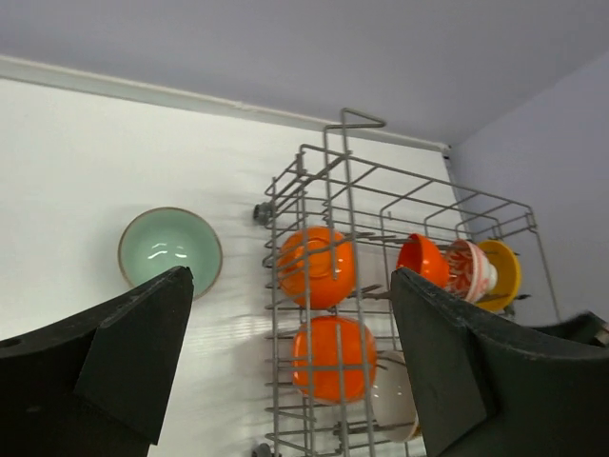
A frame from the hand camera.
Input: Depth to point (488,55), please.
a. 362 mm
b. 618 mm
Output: b
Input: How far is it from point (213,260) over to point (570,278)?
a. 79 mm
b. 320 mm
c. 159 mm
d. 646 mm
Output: d
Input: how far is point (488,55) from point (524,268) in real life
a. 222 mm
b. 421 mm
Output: b
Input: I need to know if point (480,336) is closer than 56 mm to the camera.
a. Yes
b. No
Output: b
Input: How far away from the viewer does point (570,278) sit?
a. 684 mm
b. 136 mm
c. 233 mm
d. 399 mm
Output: a
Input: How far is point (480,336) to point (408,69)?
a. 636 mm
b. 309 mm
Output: a
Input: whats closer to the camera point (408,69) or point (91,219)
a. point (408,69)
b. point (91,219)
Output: b
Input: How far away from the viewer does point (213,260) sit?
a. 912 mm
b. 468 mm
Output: b
